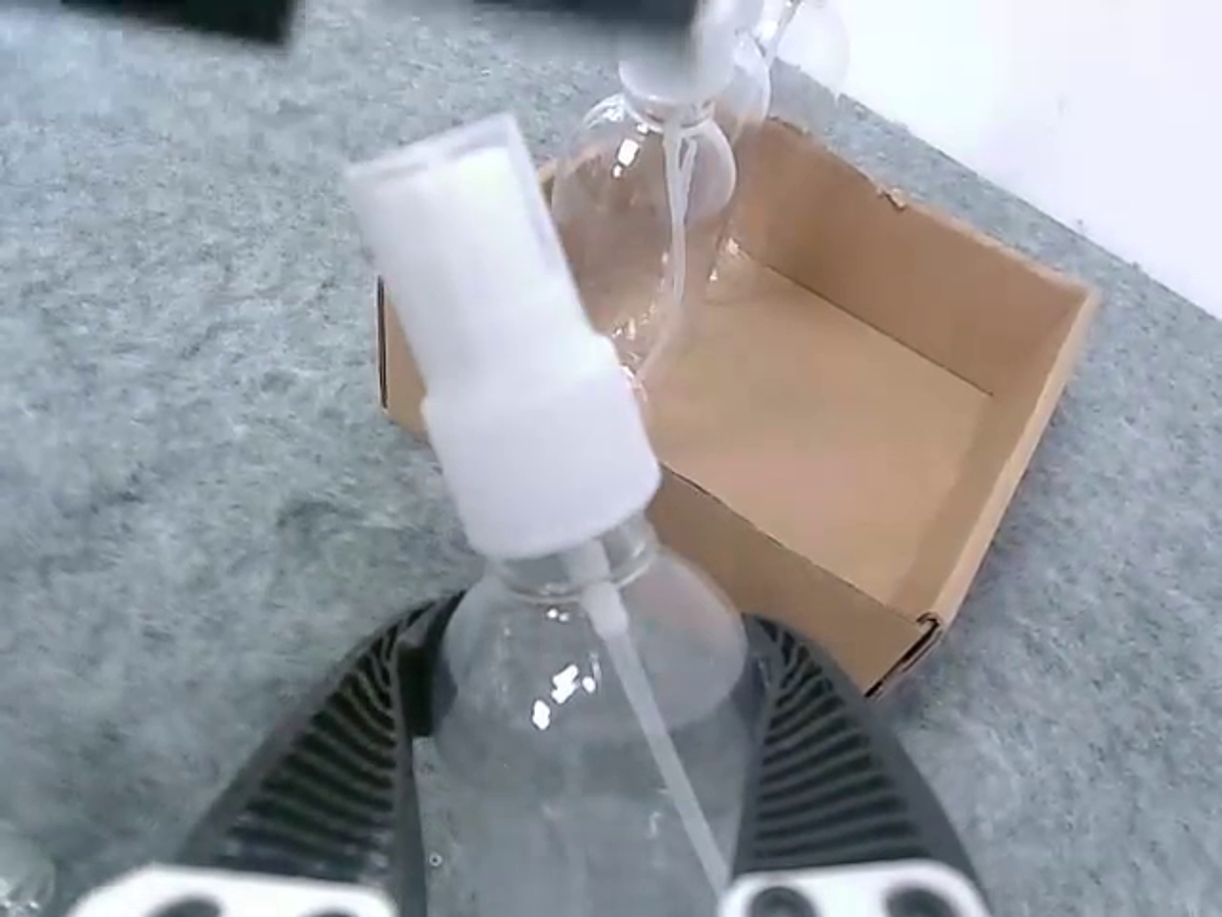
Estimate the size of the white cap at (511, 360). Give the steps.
Physical size ≈ 4.5 cm
Opposite edges: (431, 140), (578, 544)
Size in the image = √((578 − 431)² + (544 − 140)²) = 430 px
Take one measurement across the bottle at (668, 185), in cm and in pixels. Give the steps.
Physical size ≈ 4.3 cm
Opposite edges: (563, 154), (728, 203)
Size in the image = √((728 − 563)² + (203 − 154)²) = 172 px
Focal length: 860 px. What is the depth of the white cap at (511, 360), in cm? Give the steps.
Depth = focal length × physical size / size in the image = 860 × 4.5 / 430 = 9.0 cm
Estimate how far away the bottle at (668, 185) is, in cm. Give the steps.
Depth = focal length × physical size / size in the image = 860 × 4.3 / 172 = 21.5 cm
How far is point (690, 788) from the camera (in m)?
0.108
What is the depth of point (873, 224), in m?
0.296
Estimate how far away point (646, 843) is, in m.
0.110
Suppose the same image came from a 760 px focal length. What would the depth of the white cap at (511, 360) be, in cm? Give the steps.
Depth = focal length × physical size / size in the image = 760 × 4.5 / 430 = 8.0 cm
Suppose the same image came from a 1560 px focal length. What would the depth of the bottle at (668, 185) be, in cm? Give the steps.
Depth = focal length × physical size / size in the image = 1560 × 4.3 / 172 = 39.0 cm
